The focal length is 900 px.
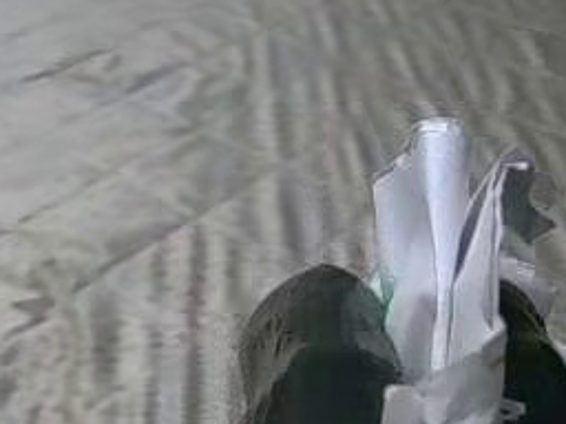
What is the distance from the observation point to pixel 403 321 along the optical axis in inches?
3.13

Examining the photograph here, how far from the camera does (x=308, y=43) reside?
35.75 inches

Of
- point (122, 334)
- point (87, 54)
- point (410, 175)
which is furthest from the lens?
point (87, 54)

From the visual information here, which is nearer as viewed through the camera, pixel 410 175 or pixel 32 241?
pixel 410 175

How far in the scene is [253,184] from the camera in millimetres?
717

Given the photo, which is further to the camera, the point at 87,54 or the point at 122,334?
the point at 87,54

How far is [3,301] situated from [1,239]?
0.229 ft

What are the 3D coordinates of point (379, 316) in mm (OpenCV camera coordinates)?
(9, 10, 82)

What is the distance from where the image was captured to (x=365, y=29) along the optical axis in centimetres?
92.8

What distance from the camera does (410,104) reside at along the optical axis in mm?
809

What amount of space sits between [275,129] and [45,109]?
0.21 m

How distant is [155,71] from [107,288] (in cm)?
30.9

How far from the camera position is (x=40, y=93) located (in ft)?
2.76

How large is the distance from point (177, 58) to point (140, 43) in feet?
0.17

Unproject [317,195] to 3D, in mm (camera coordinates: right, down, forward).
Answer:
(27, -11, 701)

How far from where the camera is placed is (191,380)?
0.55 metres

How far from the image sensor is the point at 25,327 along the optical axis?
59.2cm

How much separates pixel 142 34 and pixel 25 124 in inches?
7.46

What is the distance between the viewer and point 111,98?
32.79 inches

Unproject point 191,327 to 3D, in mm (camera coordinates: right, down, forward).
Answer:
(-59, 76, 585)

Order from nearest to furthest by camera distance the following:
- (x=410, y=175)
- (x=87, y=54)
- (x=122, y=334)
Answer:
1. (x=410, y=175)
2. (x=122, y=334)
3. (x=87, y=54)

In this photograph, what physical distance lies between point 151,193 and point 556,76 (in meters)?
0.40
